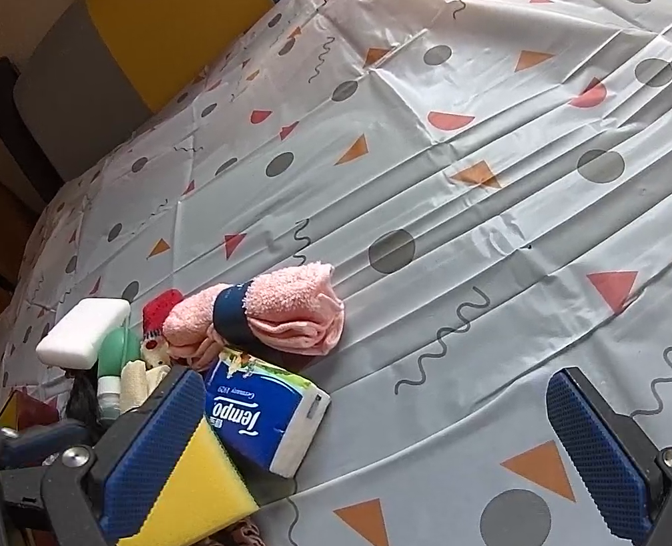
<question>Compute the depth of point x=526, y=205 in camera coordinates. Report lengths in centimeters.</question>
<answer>21.6</answer>
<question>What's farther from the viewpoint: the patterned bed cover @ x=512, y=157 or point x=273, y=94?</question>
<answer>point x=273, y=94</answer>
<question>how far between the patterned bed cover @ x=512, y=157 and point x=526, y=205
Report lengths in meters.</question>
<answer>0.042</answer>
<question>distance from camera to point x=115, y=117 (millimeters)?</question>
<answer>840</answer>
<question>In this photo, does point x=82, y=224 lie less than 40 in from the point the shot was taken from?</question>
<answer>yes</answer>
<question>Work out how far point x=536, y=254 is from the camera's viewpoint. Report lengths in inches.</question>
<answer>7.8</answer>
